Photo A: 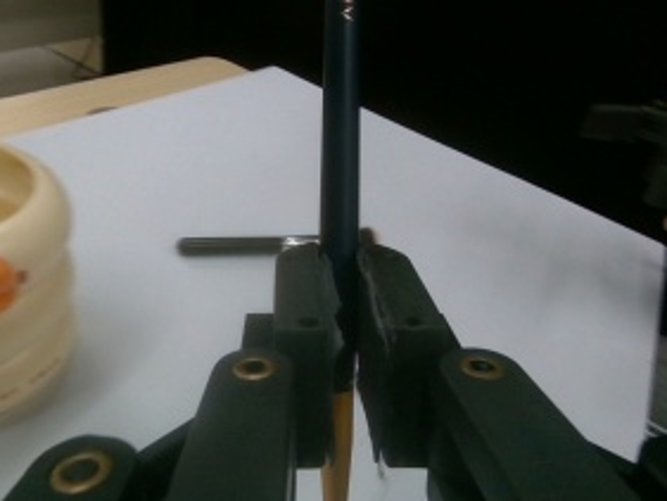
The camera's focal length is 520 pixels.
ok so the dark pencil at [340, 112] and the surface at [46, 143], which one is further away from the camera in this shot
The surface at [46, 143]
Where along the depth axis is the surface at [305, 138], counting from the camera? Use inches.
20.8 inches
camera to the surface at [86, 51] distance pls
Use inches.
72.4 inches
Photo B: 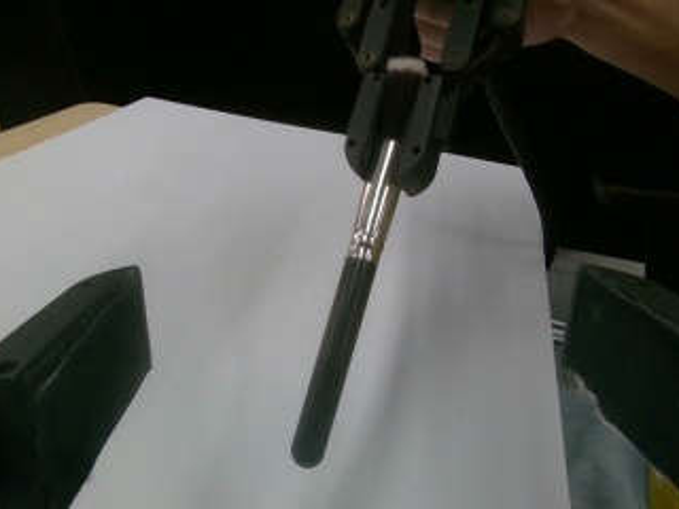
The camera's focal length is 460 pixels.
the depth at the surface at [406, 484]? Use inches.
8.2 inches
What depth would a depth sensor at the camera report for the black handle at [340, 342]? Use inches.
6.3 inches
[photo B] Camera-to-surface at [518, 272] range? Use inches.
14.1 inches
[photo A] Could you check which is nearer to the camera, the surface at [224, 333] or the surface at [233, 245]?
The surface at [224, 333]
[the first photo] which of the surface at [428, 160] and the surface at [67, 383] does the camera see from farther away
The surface at [428, 160]
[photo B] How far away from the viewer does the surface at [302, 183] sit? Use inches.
17.4 inches
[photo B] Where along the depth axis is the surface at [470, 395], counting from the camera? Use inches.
10.1 inches
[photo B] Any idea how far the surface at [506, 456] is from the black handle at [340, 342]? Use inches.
4.9 inches
